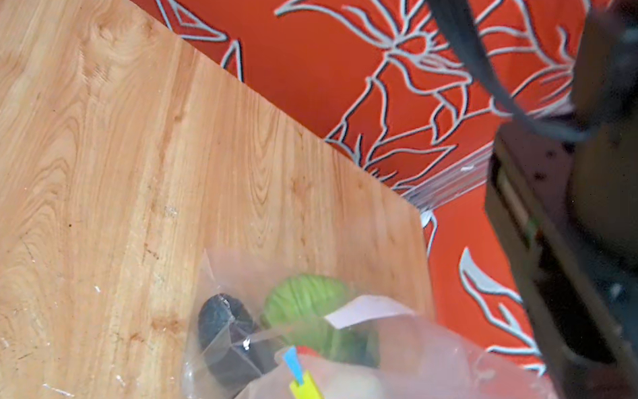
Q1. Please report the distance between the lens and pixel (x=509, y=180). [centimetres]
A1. 14.1 cm.

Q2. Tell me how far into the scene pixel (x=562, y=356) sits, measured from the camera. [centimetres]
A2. 11.0 cm.

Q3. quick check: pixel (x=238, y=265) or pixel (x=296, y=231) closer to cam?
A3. Pixel (x=238, y=265).

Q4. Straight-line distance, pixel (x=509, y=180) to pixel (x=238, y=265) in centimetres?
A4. 34.1 cm.

